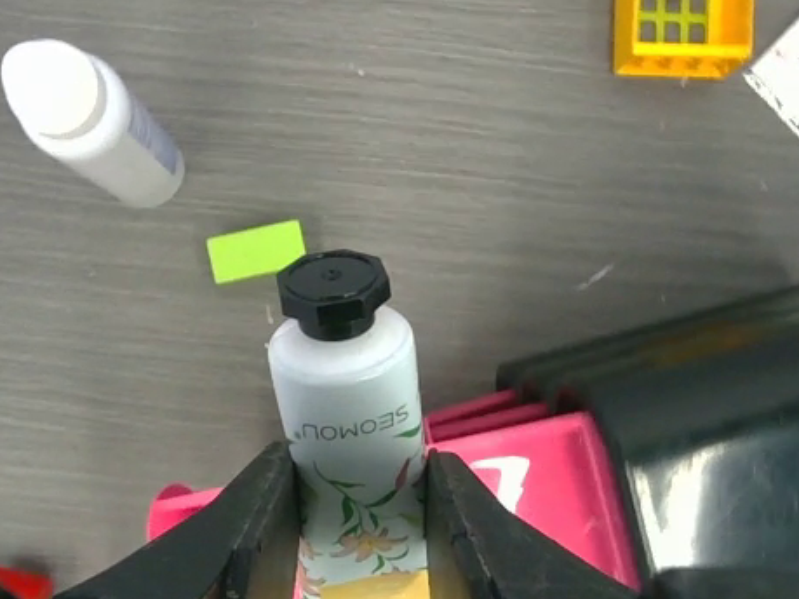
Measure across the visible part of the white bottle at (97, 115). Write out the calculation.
Actual span ≈ 3.9 cm
Opposite edges: (56, 157), (126, 87)
Span in the image = √((126 - 56)² + (157 - 87)²) = 99 px
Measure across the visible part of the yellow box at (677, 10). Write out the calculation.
Actual span ≈ 7.3 cm
Opposite edges: (614, 9), (752, 12)
Span in the image = √((752 - 614)² + (12 - 9)²) = 138 px
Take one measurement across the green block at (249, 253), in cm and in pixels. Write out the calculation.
Actual span ≈ 5.1 cm
Opposite edges: (209, 262), (303, 242)
Span in the image = √((303 - 209)² + (262 - 242)²) = 96 px
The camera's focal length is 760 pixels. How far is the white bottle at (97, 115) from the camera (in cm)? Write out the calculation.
Distance = focal length × actual span / span in the image = 760 × 3.9 / 99 = 29.9 cm
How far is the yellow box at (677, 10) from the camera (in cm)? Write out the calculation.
Distance = focal length × actual span / span in the image = 760 × 7.3 / 138 = 40.2 cm
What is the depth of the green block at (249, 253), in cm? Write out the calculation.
Distance = focal length × actual span / span in the image = 760 × 5.1 / 96 = 40.4 cm
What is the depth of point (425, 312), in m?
0.429
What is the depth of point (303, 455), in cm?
13.4
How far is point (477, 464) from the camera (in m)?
0.296
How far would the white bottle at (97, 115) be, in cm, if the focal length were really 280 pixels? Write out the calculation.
Distance = focal length × actual span / span in the image = 280 × 3.9 / 99 = 11.0 cm
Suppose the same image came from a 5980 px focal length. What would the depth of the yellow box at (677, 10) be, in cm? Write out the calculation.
Distance = focal length × actual span / span in the image = 5980 × 7.3 / 138 = 316.3 cm
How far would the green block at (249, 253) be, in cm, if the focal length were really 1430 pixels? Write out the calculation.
Distance = focal length × actual span / span in the image = 1430 × 5.1 / 96 = 76.0 cm
